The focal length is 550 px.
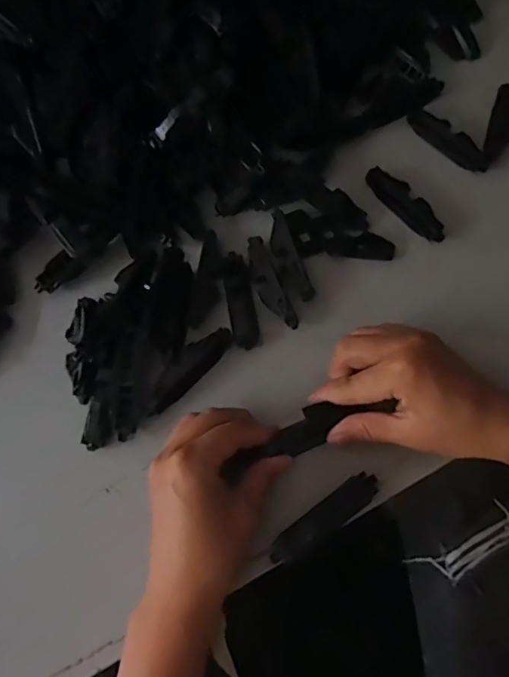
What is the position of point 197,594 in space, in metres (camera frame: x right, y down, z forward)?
(-0.031, 0.139, 0.304)

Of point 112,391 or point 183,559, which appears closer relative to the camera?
point 183,559

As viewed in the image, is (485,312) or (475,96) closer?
(485,312)

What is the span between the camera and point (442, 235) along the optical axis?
422 millimetres

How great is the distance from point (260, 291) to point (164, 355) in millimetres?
86

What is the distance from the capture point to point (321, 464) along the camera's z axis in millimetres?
377

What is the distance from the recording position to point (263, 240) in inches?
16.95

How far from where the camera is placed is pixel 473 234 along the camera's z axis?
424mm

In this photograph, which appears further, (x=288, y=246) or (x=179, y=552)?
(x=288, y=246)

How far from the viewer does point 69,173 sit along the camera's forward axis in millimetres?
433

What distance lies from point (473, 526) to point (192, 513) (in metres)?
0.27

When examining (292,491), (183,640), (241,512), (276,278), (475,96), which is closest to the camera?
(183,640)

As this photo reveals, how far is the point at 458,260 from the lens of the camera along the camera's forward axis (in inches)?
16.52

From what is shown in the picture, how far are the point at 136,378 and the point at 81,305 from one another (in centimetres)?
7.6

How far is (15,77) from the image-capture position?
41.8 cm

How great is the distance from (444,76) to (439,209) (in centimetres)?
14.3

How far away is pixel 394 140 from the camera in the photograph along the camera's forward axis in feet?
1.52

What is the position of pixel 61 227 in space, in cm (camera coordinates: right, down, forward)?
(-14.6, -8.4, 41.5)

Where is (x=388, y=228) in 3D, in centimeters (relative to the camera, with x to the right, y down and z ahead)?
(10.6, -8.7, 43.5)

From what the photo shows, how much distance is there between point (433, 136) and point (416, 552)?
36.2 cm

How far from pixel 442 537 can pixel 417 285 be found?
0.717 feet

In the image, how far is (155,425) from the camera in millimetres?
392

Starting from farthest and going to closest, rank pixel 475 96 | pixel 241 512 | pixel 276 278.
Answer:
pixel 475 96, pixel 276 278, pixel 241 512
